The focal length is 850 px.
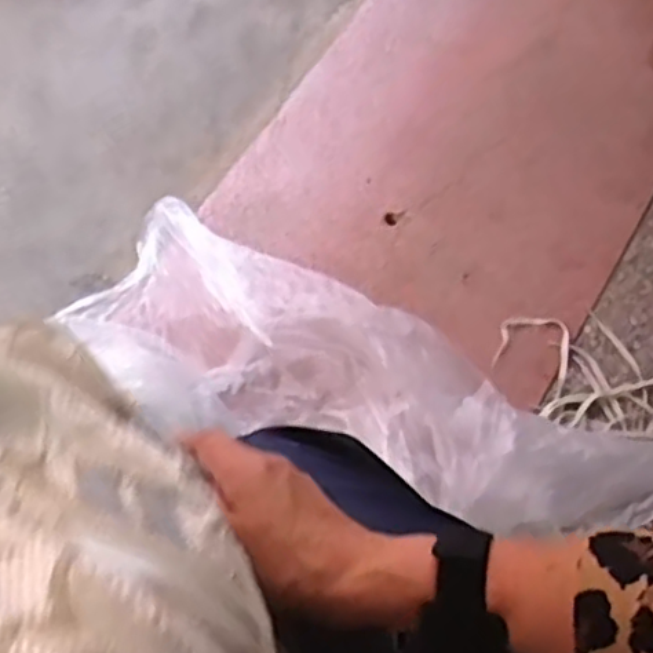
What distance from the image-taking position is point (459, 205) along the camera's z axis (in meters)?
1.099

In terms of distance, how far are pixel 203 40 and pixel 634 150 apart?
633 mm

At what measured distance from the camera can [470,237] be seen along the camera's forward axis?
3.516ft

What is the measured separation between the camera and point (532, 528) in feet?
2.833

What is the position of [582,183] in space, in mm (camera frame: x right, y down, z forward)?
(346, -190, 1125)

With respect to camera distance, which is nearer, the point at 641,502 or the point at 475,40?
the point at 641,502

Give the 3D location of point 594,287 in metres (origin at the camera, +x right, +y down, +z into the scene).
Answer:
(0.343, -0.049, 1.051)

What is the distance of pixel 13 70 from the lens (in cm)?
125.8

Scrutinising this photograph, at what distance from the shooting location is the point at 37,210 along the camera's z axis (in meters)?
1.149

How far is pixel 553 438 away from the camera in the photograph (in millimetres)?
888

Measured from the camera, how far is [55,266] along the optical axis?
109.3cm

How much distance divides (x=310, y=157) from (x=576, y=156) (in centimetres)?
36.2

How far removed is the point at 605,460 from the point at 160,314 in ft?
1.722

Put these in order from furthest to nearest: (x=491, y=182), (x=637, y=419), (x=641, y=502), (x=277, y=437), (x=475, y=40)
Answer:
(x=475, y=40) → (x=491, y=182) → (x=637, y=419) → (x=641, y=502) → (x=277, y=437)

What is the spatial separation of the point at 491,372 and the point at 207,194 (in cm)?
44.0

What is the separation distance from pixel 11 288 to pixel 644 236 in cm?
79.9

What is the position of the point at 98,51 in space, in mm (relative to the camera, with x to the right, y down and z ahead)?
(-314, -383, 1266)

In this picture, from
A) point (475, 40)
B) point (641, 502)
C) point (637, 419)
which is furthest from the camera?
point (475, 40)

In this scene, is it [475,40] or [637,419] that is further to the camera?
[475,40]

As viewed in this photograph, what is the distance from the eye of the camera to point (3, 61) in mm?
1269

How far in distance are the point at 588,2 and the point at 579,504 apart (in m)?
0.812

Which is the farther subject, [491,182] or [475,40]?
[475,40]

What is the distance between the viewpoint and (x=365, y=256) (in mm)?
1082
